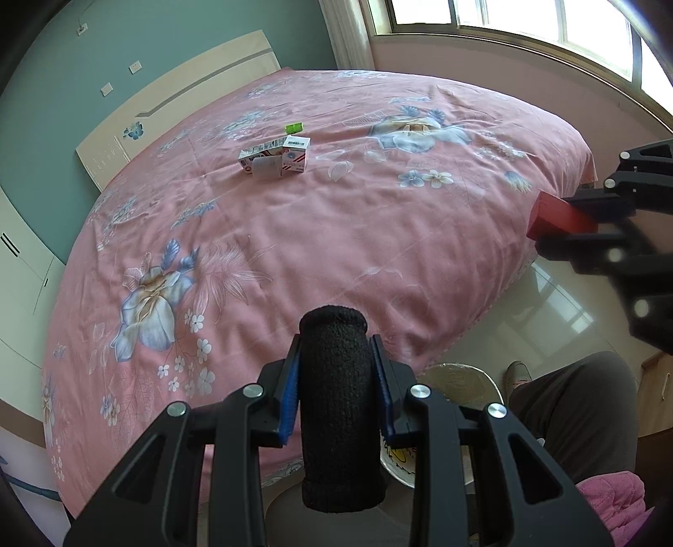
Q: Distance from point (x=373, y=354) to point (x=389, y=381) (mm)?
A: 20
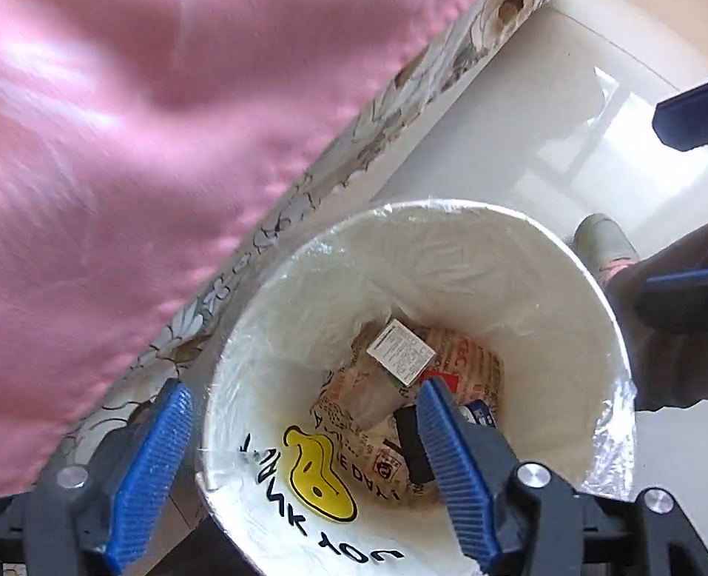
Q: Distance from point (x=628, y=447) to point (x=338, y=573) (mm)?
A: 192
